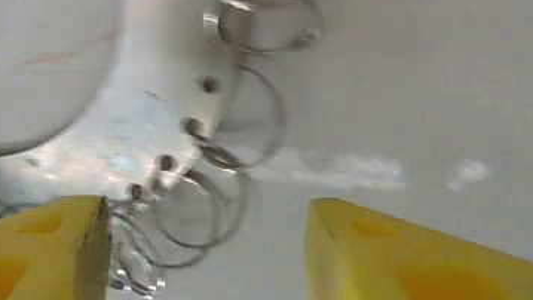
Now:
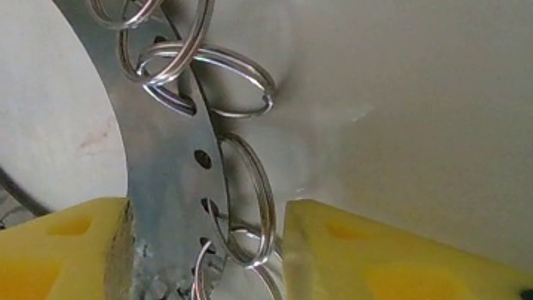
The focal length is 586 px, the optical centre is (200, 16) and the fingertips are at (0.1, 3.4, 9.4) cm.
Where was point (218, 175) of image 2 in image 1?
[223, 100]
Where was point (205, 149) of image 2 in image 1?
[218, 77]
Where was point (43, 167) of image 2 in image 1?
out of view
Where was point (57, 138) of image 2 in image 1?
out of view
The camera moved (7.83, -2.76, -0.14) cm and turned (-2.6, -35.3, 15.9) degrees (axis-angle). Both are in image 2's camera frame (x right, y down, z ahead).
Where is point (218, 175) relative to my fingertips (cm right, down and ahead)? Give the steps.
Same point in image 1: (223, 100)
Lens distortion: small
With the camera's turn undone = (223, 100) rotated by (2.6, 35.3, -15.9) degrees = (671, 19)
Shift in x = 671 - 218 = 453 px
Pixels from centre = 671 - 200 = 471 px
Depth = (focal length · move right - pixels from centre · move ahead) / shift = (586 · 7.83 - 471 · (-0.14)) / 453 = (4588.38 - (-65.94)) / 453 = 4654.32 / 453 = 10.3 cm
Right of the camera = (x - centre x) · depth / focal length = (218 - 200) · 10.3 / 586 = 0.3 cm
Down from the camera = (y - centre y) · depth / focal length = (175 - 16) · 10.3 / 586 = 2.8 cm
From the fingertips = (right, down, depth) - fingertips = (0.3, 2.8, 10.3) - (0.1, 3.4, 9.4) = (0.2, -0.6, 0.9) cm
Between the fingers? maybe
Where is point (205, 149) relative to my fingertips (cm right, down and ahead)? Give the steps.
Same point in image 1: (218, 77)
Lens distortion: small
With the camera's turn undone = (218, 77) rotated by (2.6, 35.3, -15.9) degrees = (654, -7)
Shift in x = 654 - 205 = 449 px
Pixels from centre = 654 - 200 = 454 px
Depth = (focal length · move right - pixels from centre · move ahead) / shift = (586 · 7.83 - 454 · (-0.14)) / 449 = (4588.38 - (-63.56)) / 449 = 4651.94 / 449 = 10.4 cm
Right of the camera = (x - centre x) · depth / focal length = (205 - 200) · 10.4 / 586 = 0.1 cm
Down from the camera = (y - centre y) · depth / focal length = (149 - 16) · 10.4 / 586 = 2.4 cm
From the fingertips = (right, down, depth) - fingertips = (0.1, 2.4, 10.4) - (0.1, 3.4, 9.4) = (0.0, -1.0, 1.0) cm
Between the fingers? maybe
